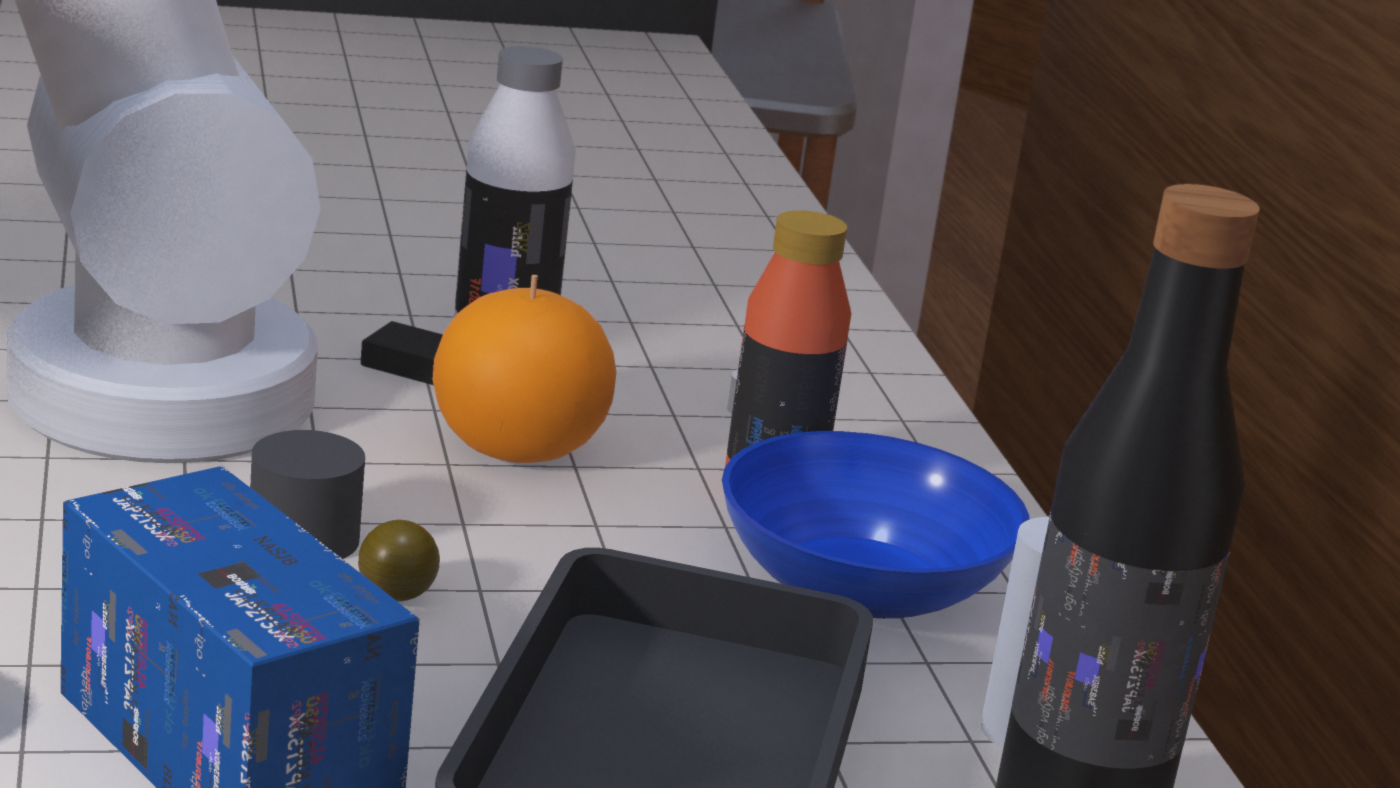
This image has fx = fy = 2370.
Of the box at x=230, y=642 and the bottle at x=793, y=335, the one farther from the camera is the bottle.
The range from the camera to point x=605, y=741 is eighty-four centimetres.
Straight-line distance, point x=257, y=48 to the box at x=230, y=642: ninety-one centimetres.
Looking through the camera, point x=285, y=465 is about ninety-three centimetres away.
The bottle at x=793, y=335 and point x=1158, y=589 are twenty-seven centimetres apart.
